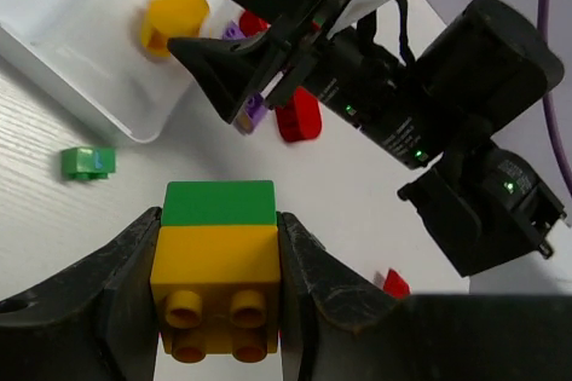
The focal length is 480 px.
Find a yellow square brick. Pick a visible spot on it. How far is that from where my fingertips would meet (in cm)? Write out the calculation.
Where the fingertips would meet: pixel (221, 221), depth ≈ 14.9 cm
Yellow square brick: pixel (214, 272), depth ≈ 11.7 cm
Ahead = object depth - fingertip depth = 11.7 - 14.9 = -3.2 cm
Right of the fingertips ≈ -0.1 cm
Down from the fingertips ≈ 0.9 cm
Total distance = √(ahead² + right² + down²) = √((-3.2)² + (-0.1)² + 0.9²) = 3.3 cm
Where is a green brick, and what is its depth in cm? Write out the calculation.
Location: (192, 202)
Opposite edges: (164, 204), (274, 202)
Apparent size = √((274 - 164)² + (204 - 202)²) = 110 px
Actual size ≈ 3.1 cm
Depth = focal length · actual size / apparent size = 480 · 3.1 / 110 = 13.5 cm
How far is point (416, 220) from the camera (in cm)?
71.7
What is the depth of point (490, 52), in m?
0.27
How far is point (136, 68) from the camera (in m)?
0.42
